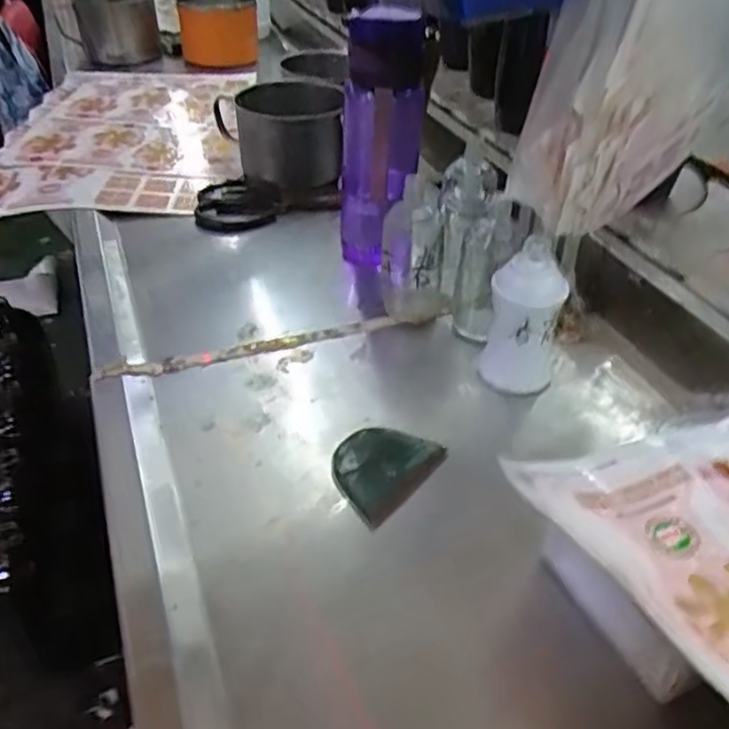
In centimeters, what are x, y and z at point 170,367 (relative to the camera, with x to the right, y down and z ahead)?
(-15.3, 0.2, 54.0)

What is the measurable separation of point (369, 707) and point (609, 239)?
45.1cm

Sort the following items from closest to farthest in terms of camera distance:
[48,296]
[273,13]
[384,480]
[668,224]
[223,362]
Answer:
[384,480] < [223,362] < [668,224] < [273,13] < [48,296]

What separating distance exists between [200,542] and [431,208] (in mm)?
311

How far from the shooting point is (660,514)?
36.5cm

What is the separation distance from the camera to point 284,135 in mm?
748

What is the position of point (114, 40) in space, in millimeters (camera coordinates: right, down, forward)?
(-363, -471, 997)

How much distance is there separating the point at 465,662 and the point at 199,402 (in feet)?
0.860

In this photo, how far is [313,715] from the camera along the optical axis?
0.391 meters

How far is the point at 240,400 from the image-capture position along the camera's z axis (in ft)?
1.704

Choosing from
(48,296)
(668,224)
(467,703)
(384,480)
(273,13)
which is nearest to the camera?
(467,703)

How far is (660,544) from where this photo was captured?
1.152ft

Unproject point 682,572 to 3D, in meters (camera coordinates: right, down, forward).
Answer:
(0.157, 0.103, 0.339)

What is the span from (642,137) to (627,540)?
0.260 m

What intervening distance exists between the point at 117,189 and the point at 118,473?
39.6 cm

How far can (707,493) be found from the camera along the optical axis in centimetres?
38.1

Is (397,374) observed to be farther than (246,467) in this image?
Yes

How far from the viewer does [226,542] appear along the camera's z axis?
42.7 centimetres

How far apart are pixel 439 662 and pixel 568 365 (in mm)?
276

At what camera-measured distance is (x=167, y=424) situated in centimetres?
49.9

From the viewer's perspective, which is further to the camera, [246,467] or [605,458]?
[246,467]

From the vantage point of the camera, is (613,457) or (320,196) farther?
(320,196)

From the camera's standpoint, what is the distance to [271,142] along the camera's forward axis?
75.4 cm
